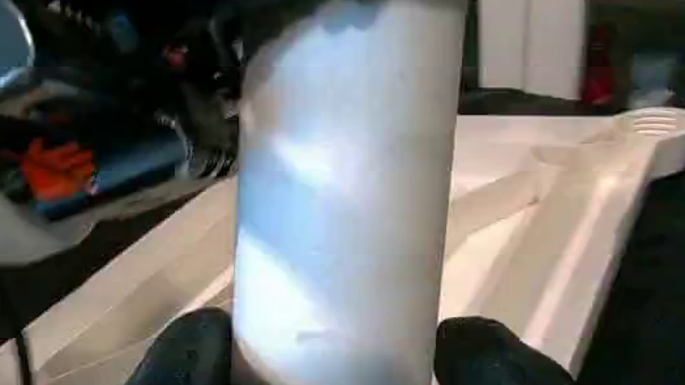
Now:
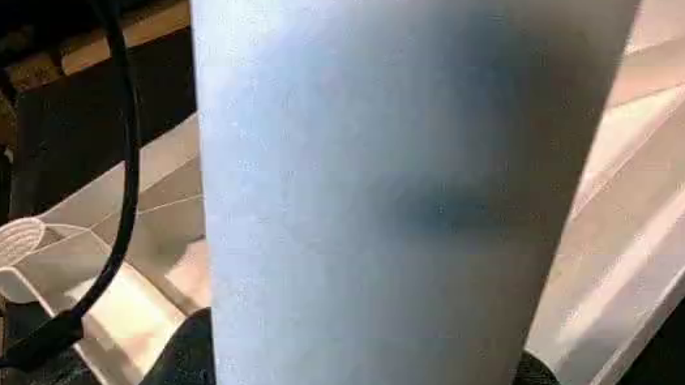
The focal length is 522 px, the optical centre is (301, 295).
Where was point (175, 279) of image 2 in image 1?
out of view
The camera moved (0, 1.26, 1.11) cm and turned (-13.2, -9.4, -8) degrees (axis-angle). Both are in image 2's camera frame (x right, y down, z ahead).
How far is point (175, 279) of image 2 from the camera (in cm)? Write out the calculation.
In image 1: out of view, so can't triangulate
Estimated depth ≈ 34.8 cm
